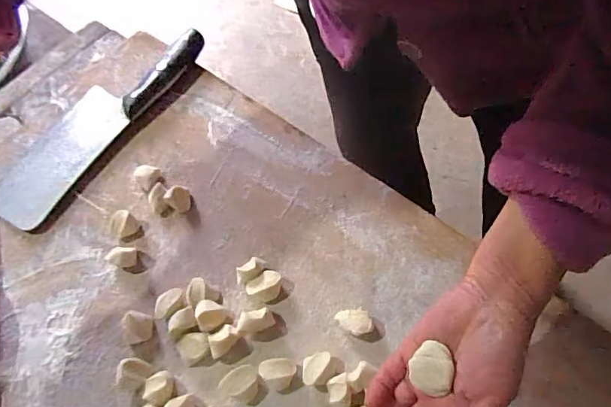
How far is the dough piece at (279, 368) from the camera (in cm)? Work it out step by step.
Opposite edges: (258, 372), (296, 366)
Physical span ≈ 3.4 cm
Span in pixels = √((296 - 258)² + (372 - 366)²) = 38 px
Focal length ≈ 480 px
Depth = focal length · physical span / span in pixels = 480 · 3.4 / 38 = 42.9 cm
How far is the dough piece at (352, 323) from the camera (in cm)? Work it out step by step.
Opposite edges: (334, 320), (373, 320)
Physical span ≈ 3.5 cm
Span in pixels = 373 - 334 = 39 px
Depth = focal length · physical span / span in pixels = 480 · 3.5 / 39 = 43.1 cm
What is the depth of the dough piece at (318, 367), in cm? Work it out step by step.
Opposite edges: (316, 352), (316, 387)
Physical span ≈ 3.0 cm
Span in pixels = 387 - 352 = 35 px
Depth = focal length · physical span / span in pixels = 480 · 3.0 / 35 = 41.1 cm
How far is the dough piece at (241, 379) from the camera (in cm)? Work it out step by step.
Opposite edges: (219, 391), (256, 370)
Physical span ≈ 3.7 cm
Span in pixels = √((256 - 219)² + (391 - 370)²) = 43 px
Depth = focal length · physical span / span in pixels = 480 · 3.7 / 43 = 41.3 cm
